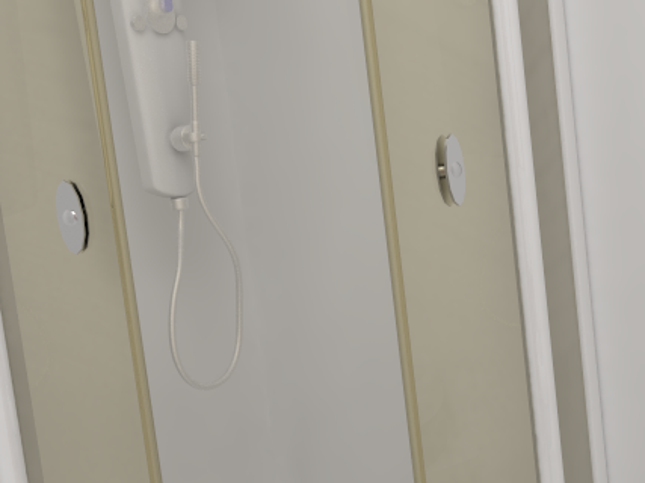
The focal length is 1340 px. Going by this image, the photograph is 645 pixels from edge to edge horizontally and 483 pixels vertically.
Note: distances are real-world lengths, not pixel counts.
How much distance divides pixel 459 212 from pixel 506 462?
16.3 inches

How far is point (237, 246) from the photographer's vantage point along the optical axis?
9.62 ft

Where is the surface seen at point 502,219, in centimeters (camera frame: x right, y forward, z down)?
(29, 215, -3)

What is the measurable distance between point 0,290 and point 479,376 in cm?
76

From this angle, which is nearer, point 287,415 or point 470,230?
point 470,230

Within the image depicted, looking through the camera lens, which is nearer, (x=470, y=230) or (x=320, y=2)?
(x=470, y=230)

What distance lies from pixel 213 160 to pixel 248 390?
50 cm

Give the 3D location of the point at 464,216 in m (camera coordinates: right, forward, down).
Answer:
(0.22, 2.09, -0.04)

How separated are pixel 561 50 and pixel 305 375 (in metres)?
0.94

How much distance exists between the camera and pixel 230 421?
114 inches

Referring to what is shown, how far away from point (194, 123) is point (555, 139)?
0.67 metres

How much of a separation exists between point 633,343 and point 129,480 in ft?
3.02

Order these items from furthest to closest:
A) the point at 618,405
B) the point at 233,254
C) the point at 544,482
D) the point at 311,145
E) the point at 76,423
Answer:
the point at 311,145
the point at 233,254
the point at 618,405
the point at 544,482
the point at 76,423

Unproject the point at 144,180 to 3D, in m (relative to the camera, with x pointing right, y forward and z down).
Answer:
(-0.34, 2.55, -0.11)

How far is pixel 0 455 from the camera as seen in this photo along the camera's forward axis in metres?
2.08

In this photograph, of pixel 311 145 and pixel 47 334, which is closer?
pixel 47 334

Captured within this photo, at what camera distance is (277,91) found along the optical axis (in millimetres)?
2829

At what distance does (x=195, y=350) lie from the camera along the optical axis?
2.83 metres

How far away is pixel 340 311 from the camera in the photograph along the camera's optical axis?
2.79 metres

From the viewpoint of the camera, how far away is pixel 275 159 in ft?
9.37

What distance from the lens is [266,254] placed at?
2913 mm

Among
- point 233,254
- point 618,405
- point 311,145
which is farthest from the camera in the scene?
point 311,145

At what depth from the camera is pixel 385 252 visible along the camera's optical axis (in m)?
2.68
